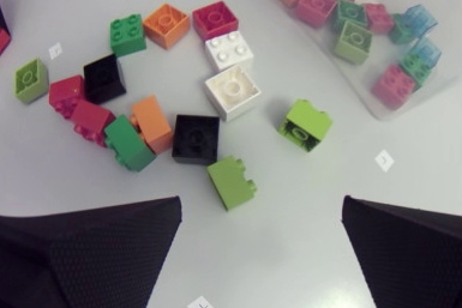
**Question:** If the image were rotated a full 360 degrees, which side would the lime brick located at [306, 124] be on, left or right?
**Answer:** Right

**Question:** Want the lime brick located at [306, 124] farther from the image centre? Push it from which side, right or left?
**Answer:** Left

